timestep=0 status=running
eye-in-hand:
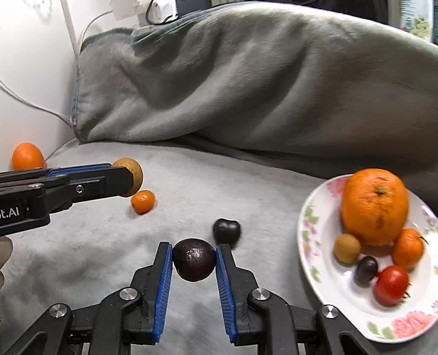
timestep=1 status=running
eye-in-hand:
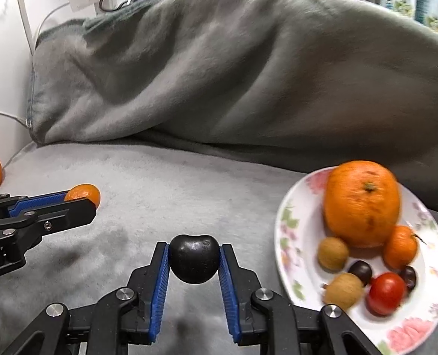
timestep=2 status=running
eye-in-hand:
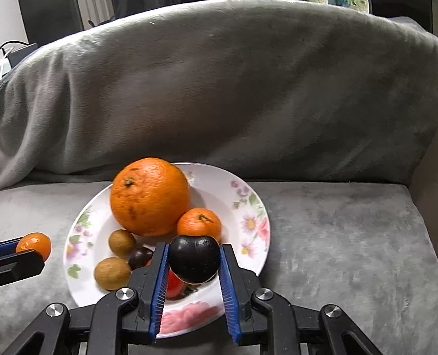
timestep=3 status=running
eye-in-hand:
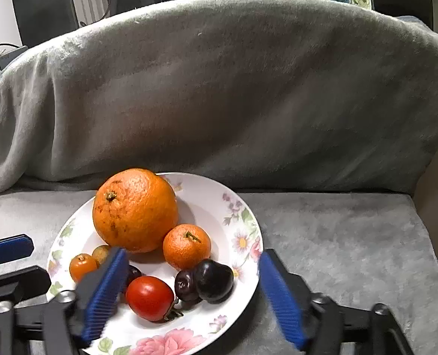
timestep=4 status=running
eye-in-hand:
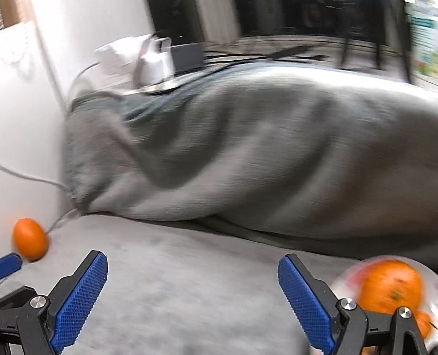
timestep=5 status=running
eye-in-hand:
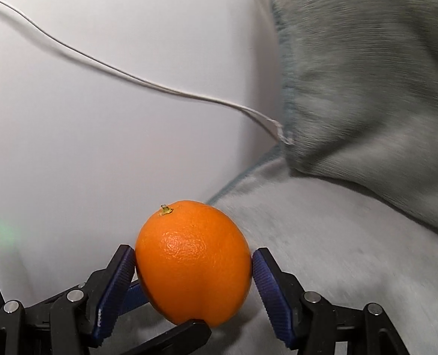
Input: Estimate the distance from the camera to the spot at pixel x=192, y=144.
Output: 0.246 m
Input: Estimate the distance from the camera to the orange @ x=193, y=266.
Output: 0.100 m
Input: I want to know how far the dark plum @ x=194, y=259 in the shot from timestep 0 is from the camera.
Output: 0.112 m
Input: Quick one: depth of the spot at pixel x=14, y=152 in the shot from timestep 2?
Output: 0.277 m
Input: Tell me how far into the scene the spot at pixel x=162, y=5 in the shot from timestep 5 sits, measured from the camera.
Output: 0.169 m
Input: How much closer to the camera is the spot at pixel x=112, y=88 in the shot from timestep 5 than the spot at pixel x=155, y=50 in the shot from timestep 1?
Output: 0.037 m
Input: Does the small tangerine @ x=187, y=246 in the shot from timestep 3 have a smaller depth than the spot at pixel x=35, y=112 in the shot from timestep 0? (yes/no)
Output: yes
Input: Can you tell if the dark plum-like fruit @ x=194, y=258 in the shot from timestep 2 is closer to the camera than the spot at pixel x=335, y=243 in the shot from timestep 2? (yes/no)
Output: yes
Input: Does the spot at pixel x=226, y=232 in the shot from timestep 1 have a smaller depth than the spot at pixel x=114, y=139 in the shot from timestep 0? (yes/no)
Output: yes
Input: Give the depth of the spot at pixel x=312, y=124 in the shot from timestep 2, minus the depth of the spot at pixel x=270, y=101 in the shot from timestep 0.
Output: -0.034 m
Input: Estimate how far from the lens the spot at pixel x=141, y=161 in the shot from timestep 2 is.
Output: 0.197 m
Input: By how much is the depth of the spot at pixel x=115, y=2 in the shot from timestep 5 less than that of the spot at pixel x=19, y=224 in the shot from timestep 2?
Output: 0.083 m
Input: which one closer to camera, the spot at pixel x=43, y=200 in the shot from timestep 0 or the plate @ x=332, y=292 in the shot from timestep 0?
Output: the spot at pixel x=43, y=200 in the shot from timestep 0
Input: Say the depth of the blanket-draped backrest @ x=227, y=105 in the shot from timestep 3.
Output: 0.196 m
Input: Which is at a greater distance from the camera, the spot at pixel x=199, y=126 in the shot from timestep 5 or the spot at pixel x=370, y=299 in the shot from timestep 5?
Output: the spot at pixel x=199, y=126 in the shot from timestep 5
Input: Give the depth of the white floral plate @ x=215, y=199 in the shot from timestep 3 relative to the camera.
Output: 0.208 m
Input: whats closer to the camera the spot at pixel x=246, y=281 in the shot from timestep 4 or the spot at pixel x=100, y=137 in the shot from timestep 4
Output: the spot at pixel x=246, y=281 in the shot from timestep 4
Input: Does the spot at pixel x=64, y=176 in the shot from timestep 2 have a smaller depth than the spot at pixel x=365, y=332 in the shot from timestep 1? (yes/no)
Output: no
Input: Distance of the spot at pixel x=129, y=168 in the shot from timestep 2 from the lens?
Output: 0.194 m
